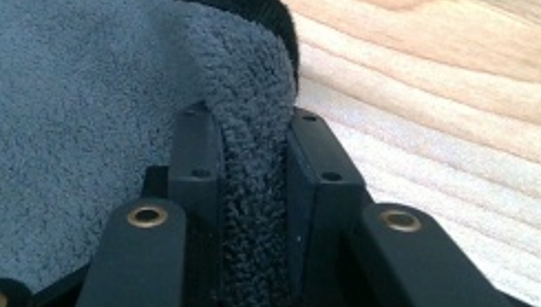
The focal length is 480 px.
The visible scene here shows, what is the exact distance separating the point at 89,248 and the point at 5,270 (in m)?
0.016

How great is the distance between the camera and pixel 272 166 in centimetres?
9.1

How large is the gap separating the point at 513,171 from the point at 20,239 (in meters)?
0.109

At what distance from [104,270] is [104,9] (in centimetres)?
8.8

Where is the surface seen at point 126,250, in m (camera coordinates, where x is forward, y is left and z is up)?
(0.061, 0.019, -0.013)

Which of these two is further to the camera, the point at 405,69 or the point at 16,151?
the point at 405,69

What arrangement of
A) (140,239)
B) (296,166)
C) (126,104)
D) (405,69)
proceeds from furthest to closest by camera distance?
1. (405,69)
2. (126,104)
3. (296,166)
4. (140,239)

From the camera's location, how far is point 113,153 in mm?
97

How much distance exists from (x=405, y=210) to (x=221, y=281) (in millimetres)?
32

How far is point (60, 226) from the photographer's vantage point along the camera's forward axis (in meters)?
0.089

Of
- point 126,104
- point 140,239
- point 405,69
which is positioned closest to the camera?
point 140,239

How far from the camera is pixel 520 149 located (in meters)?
0.123

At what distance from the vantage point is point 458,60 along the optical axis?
0.445ft

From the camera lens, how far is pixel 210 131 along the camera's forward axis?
87mm

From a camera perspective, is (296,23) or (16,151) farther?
(296,23)

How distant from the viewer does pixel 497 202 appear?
0.382 ft

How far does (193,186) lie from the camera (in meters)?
0.073

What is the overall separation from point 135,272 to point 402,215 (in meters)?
0.040

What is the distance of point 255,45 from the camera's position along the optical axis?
0.314 ft

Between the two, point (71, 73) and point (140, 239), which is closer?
point (140, 239)

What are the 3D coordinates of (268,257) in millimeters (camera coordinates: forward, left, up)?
(86, 1, -18)

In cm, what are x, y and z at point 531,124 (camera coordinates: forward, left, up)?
(12.7, -6.3, 0.7)

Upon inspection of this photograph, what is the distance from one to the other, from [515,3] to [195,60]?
10.1 cm
